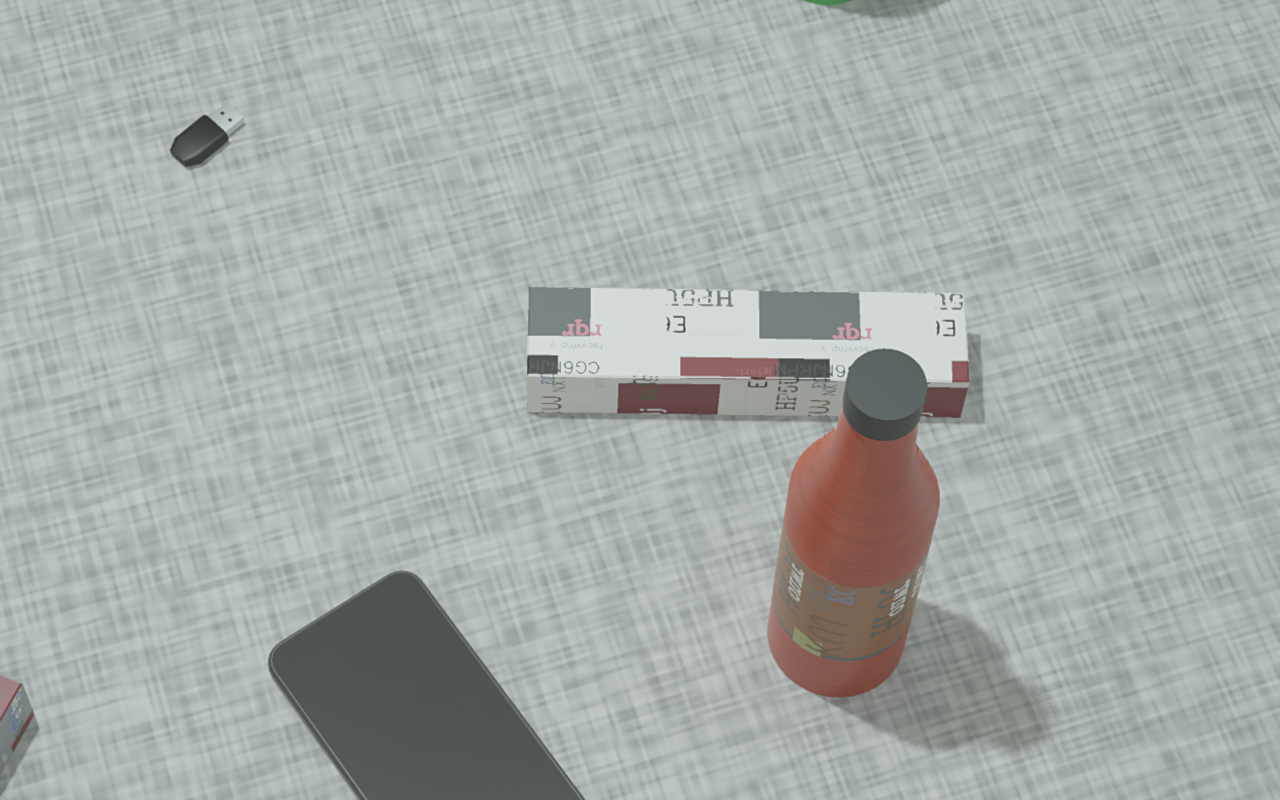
1. The bottle near (x=856, y=535) closer than 2 m to the lens? Return JSON.
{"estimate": true}
2. What is the distance between the camera and the plug near (x=205, y=136) (m)? Return JSON.
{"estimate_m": 1.46}
3. Where along the depth axis is the box near (x=733, y=349), counting from the camera (m)? Return JSON.
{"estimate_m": 1.39}
4. What is the depth value of the spot at pixel (x=775, y=644) (m)? Return JSON.
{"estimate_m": 1.35}
5. Please tell me the depth of the spot at pixel (x=778, y=324) as seen from the camera. [m] Return JSON.
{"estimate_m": 1.39}
6. what depth is the spot at pixel (x=666, y=125) at
[m] Return JSON.
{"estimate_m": 1.48}
7. Along the viewing direction, how far away is the spot at pixel (x=347, y=744) (m)? Return JSON.
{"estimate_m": 1.33}
